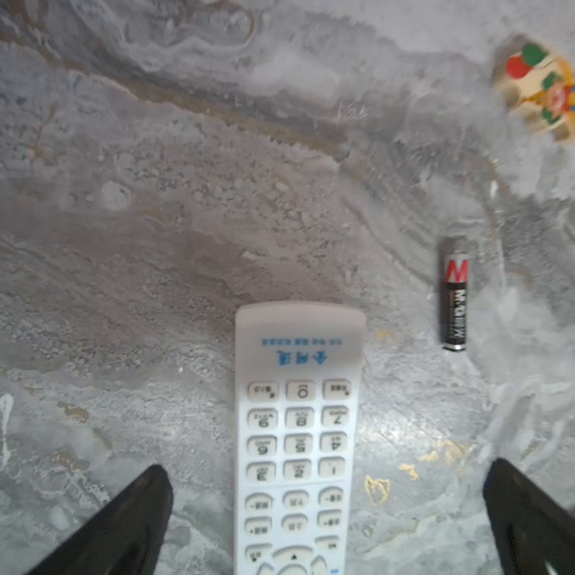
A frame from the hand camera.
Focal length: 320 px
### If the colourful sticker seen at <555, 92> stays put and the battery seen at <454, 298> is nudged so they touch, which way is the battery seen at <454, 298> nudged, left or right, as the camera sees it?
right

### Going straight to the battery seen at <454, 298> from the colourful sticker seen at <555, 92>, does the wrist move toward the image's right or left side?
left

